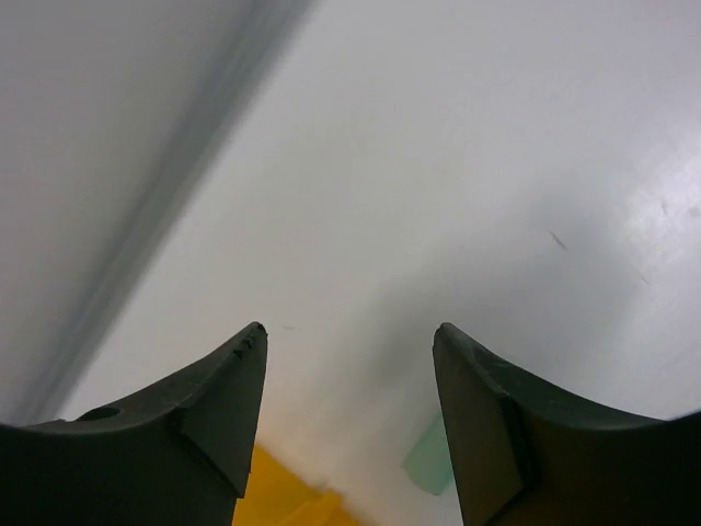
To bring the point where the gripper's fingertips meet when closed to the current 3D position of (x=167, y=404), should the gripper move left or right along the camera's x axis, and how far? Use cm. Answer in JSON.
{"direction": "left", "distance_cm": 3.3}

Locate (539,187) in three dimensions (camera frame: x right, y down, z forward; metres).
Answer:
(0.098, -0.041, 0.228)

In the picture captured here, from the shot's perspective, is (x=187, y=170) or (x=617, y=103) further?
(x=187, y=170)

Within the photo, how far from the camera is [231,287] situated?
1.086ft

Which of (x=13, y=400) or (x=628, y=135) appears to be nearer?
(x=628, y=135)

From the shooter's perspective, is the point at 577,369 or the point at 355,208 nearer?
the point at 577,369

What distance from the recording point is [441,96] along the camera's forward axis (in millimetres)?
253

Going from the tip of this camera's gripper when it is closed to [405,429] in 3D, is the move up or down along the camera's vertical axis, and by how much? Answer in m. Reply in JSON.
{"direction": "down", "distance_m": 0.077}

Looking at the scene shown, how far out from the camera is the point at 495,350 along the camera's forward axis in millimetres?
238

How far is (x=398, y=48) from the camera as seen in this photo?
26.7 centimetres

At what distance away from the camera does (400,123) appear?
0.873 feet

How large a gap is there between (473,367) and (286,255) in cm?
22.2

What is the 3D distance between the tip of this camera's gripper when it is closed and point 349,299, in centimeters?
13.3

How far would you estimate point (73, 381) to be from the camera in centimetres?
46.7

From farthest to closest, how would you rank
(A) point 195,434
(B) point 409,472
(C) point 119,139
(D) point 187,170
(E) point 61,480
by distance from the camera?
(D) point 187,170 → (C) point 119,139 → (B) point 409,472 → (A) point 195,434 → (E) point 61,480

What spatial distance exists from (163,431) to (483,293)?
201 millimetres

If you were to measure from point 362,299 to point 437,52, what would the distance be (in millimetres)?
157

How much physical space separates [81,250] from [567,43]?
0.426 meters

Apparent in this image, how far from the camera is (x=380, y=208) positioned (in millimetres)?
272

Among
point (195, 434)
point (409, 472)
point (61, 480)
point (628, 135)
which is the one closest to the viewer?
point (61, 480)

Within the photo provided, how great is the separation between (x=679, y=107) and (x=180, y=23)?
321 millimetres

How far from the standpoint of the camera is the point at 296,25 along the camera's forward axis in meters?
0.308

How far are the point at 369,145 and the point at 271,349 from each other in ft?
0.521

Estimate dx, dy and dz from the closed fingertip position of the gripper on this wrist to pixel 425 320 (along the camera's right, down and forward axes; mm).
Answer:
(44, 9, 109)

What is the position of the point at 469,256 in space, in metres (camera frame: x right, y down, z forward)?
(0.065, -0.005, 0.245)

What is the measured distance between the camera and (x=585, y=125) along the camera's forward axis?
218 mm

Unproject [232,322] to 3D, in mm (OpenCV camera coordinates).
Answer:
(-94, 44, 330)
